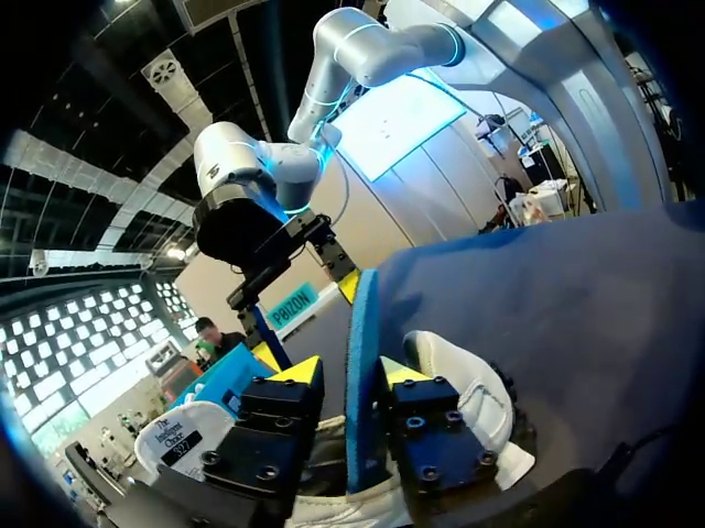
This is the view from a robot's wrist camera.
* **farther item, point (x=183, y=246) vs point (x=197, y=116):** Point (x=183, y=246).
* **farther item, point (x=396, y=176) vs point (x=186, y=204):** Point (x=186, y=204).
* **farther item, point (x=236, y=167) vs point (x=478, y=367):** Point (x=236, y=167).
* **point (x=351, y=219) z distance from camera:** 2.2 meters.
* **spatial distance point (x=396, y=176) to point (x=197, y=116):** 4.7 meters.
